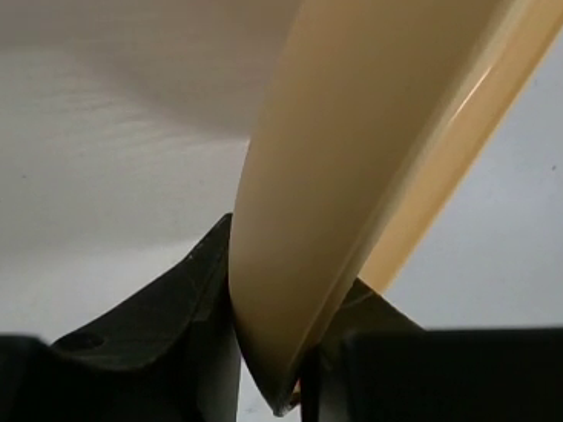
Okay, the point at (214, 316) versus the point at (407, 29): which one's closer to the camera? Tell me briefly.
The point at (407, 29) is nearer the lens.

Which lies at a shorter distance from the camera: the point at (464, 221) or the point at (57, 134)? Tell me briefly.
The point at (57, 134), it seems.

Check whether the point at (526, 158) lies at a greater depth than the point at (321, 97). (yes/no)
Yes.

